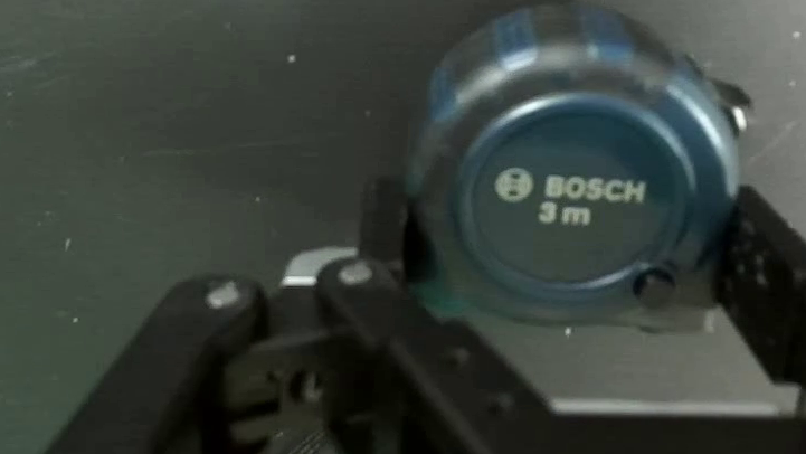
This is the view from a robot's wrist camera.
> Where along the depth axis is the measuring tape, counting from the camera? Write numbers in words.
six inches
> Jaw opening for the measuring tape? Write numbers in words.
two inches
